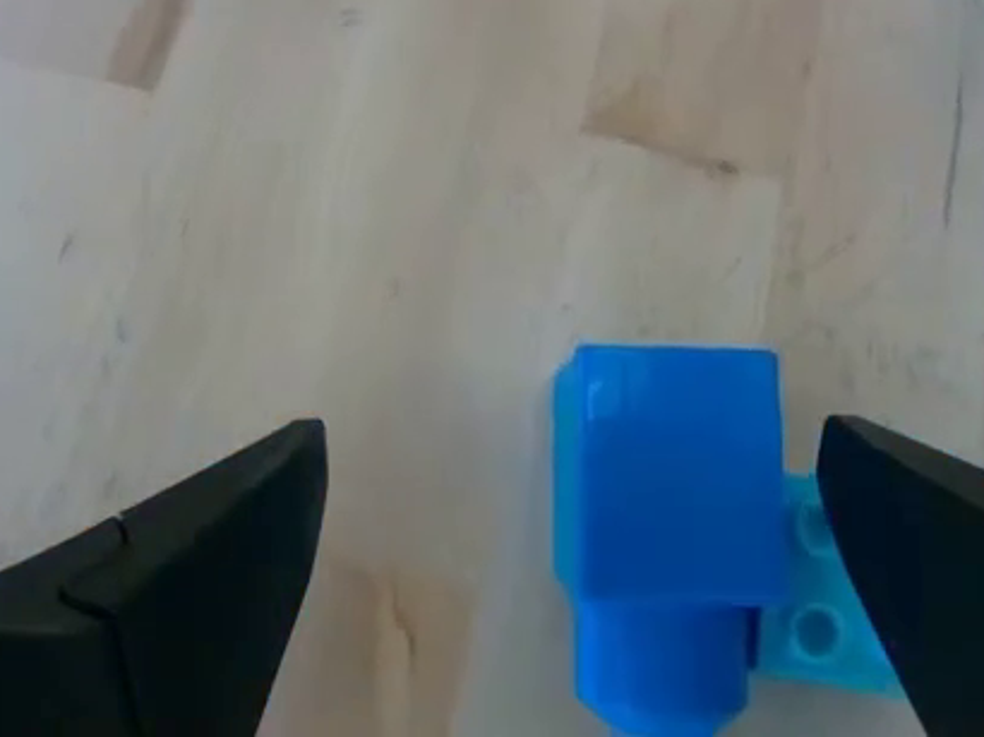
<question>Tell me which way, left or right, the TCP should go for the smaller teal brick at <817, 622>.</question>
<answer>right</answer>
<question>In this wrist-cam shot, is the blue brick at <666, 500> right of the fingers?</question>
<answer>Yes.</answer>
